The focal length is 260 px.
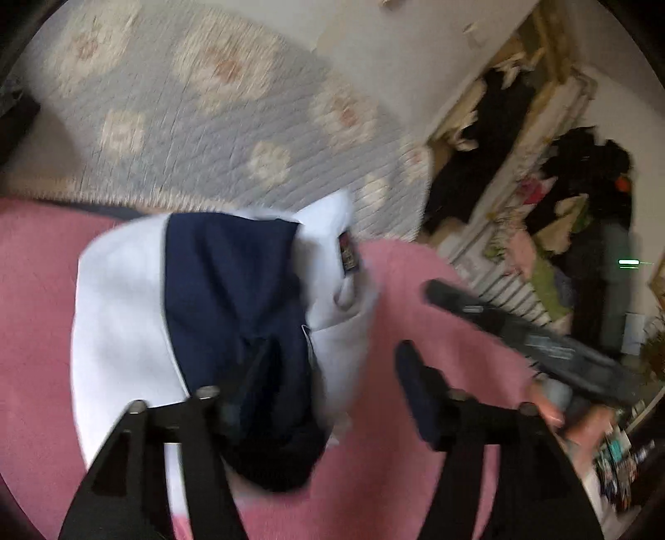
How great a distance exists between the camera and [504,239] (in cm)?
121.8

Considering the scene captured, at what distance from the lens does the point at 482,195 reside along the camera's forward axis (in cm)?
116.4

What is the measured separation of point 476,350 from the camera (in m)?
0.427

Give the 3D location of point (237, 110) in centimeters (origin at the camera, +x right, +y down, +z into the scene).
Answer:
(-16.5, -29.5, 36.0)

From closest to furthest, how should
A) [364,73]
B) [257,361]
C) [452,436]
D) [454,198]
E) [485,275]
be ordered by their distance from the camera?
[452,436], [257,361], [364,73], [454,198], [485,275]

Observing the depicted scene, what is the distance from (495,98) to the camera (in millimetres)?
703

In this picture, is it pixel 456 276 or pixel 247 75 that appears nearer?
pixel 247 75

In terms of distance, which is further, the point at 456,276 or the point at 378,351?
the point at 456,276

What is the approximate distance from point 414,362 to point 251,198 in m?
0.431

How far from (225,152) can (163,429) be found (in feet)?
1.446

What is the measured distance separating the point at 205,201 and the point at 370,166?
15.74 inches

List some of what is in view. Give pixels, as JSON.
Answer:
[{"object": "bunched white-and-navy garment", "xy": [233, 316]}]

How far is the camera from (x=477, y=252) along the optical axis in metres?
1.418

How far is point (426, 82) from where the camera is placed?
573 millimetres

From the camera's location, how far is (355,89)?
1.520 feet

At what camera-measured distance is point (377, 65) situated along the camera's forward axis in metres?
0.489

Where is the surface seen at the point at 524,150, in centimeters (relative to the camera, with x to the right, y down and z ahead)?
(123.5, -80.7, 113.3)

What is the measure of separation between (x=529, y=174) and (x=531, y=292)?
0.739m
